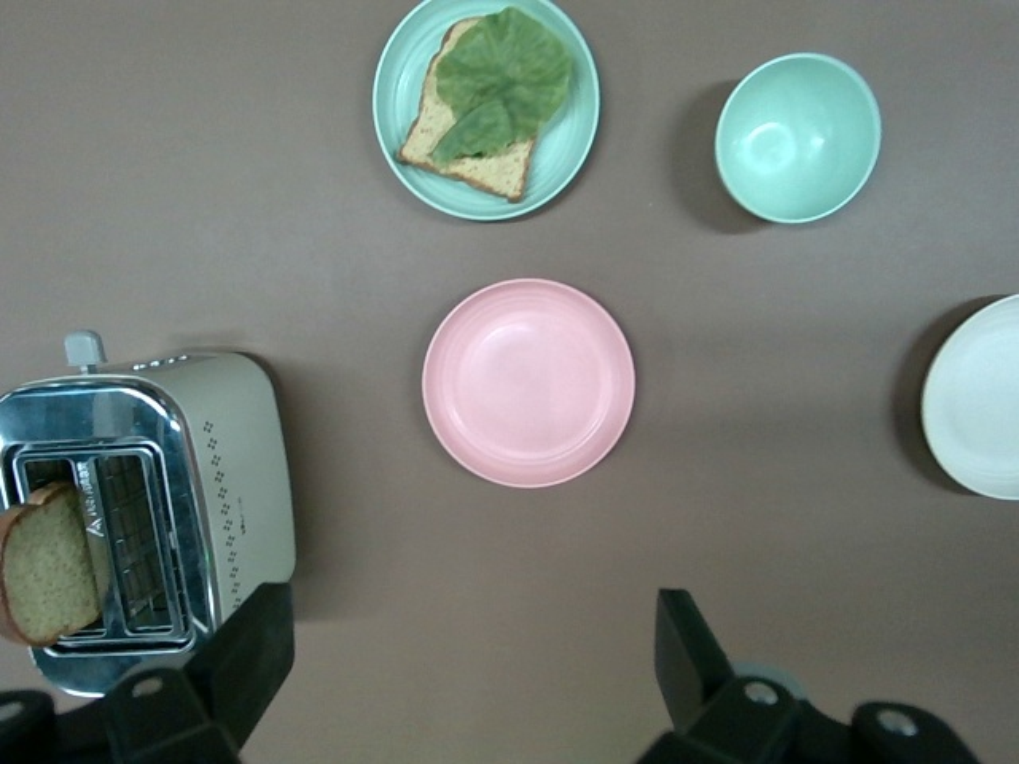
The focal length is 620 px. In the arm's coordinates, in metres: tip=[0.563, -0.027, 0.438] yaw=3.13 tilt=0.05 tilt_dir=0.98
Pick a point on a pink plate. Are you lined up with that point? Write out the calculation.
Pink plate: pixel (529, 385)
Spot straight below the gripper: (517, 392)
Offset right in the picture: about 0.012 m
Offset up in the picture: about 0.006 m
Picture right, in the arm's axes = (cos(yaw), sin(yaw)) = (cos(3.13), sin(3.13)) = (-1.000, 0.012)
Picture up, in the arm's axes = (-sin(yaw), cos(yaw)) = (-0.012, -1.000)
Move = offset right * picture right + offset up * picture up = 0.012 * (-1.000, 0.012) + 0.006 * (-0.012, -1.000) = (-0.012, -0.006) m
Target = tip + move = (0.563, -0.027) + (-0.012, -0.006) = (0.551, -0.033) m
Length of the move = sqrt((-0.012)^2 + (-0.006)^2) = 0.013 m
Lined up (within 0.02 m)? 0.013 < 0.02, so yes
